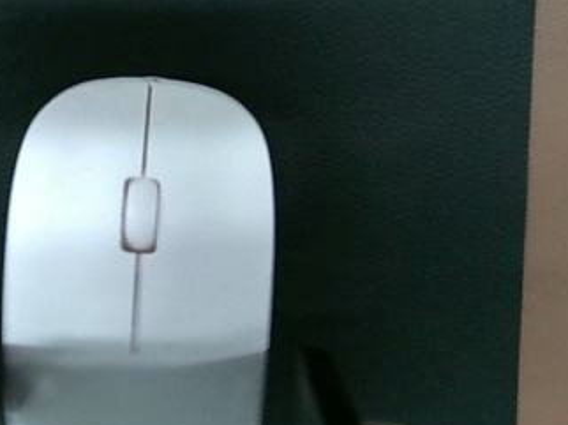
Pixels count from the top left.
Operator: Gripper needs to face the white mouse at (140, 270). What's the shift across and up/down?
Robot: The end effector points straight at the white mouse at (140, 270) after shifting 0.0 centimeters to the left and 3.2 centimeters up.
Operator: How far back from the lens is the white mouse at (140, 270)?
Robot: The distance from the camera to the white mouse at (140, 270) comes out to 14.5 centimeters.
